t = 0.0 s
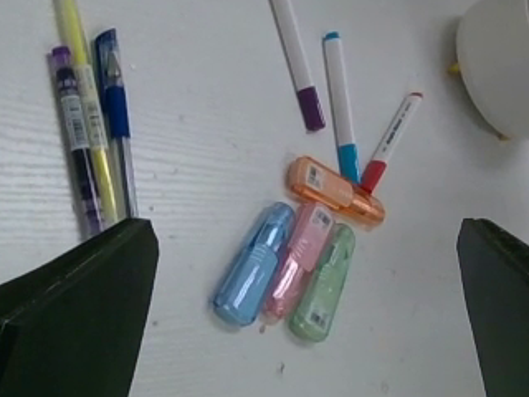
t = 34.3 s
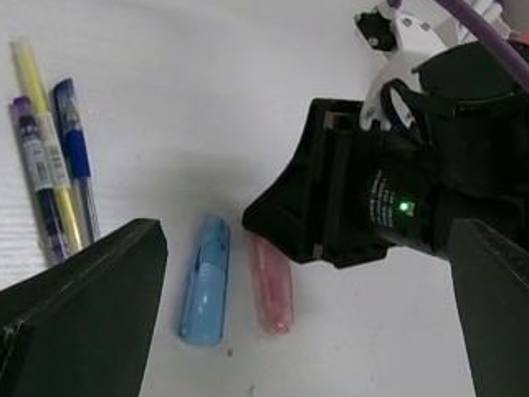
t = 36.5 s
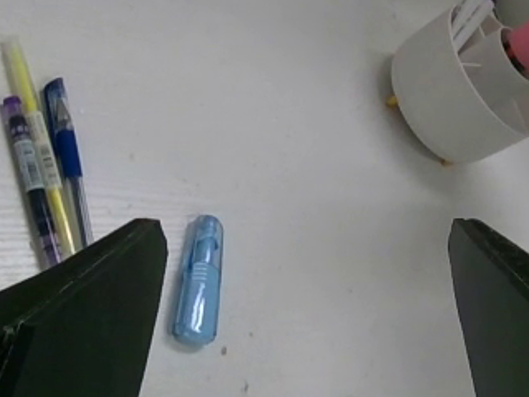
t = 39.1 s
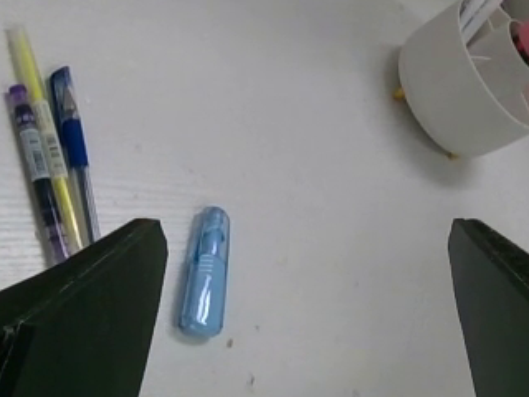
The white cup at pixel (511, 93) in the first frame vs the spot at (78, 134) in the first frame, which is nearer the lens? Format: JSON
{"estimate": "spot at (78, 134) in the first frame"}
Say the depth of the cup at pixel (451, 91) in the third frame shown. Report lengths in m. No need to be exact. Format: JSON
{"estimate_m": 0.57}
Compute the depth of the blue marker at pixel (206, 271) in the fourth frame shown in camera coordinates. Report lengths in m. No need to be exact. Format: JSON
{"estimate_m": 0.40}
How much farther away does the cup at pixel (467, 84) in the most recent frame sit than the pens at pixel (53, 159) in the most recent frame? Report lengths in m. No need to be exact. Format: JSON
{"estimate_m": 0.19}
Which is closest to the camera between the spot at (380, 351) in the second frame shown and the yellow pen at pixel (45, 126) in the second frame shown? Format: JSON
{"estimate": "yellow pen at pixel (45, 126) in the second frame shown"}
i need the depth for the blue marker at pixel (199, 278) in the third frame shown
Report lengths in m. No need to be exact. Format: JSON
{"estimate_m": 0.41}
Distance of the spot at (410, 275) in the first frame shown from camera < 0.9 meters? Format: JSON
{"estimate": true}
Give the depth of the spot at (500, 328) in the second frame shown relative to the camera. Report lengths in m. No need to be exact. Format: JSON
{"estimate_m": 0.10}
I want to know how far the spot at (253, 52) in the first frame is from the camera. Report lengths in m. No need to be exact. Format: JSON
{"estimate_m": 0.44}
